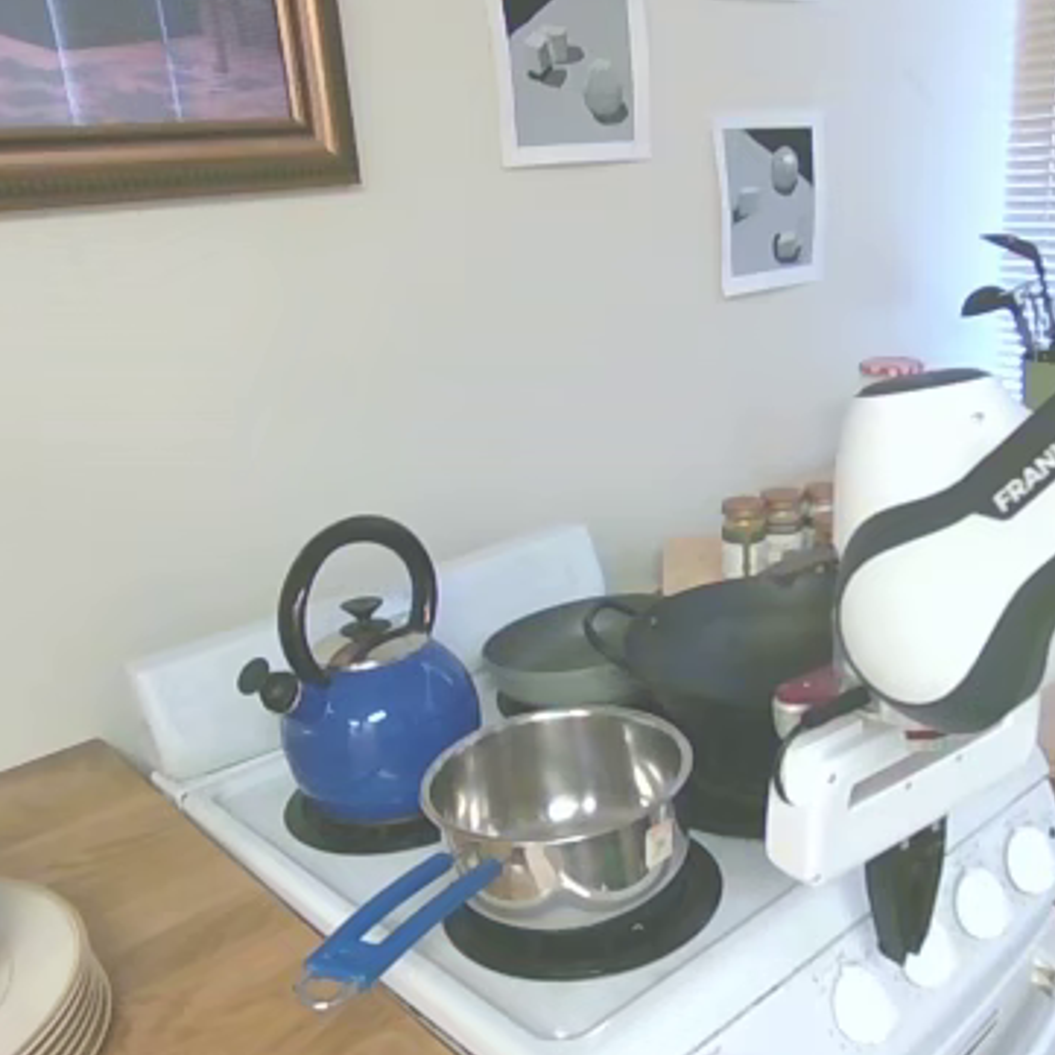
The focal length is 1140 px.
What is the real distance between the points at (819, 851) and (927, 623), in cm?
18.5
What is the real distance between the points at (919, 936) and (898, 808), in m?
0.110
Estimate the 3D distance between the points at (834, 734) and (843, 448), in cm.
14.9
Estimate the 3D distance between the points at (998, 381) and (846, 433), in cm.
7.6
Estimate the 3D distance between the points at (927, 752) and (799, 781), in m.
0.091
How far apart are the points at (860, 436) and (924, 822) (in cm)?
22.7
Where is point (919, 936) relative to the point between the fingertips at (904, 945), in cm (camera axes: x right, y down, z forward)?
0.6, -0.8, -1.1
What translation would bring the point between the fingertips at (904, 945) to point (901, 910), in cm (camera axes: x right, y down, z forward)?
-0.9, -2.8, -2.8
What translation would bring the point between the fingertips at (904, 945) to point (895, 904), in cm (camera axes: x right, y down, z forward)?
-1.2, -3.1, -2.6
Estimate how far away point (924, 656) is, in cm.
45.9
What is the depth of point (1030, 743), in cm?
69.3
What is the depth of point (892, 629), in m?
0.466
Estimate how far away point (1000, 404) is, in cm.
54.2
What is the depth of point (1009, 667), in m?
0.446
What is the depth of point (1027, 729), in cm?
68.7
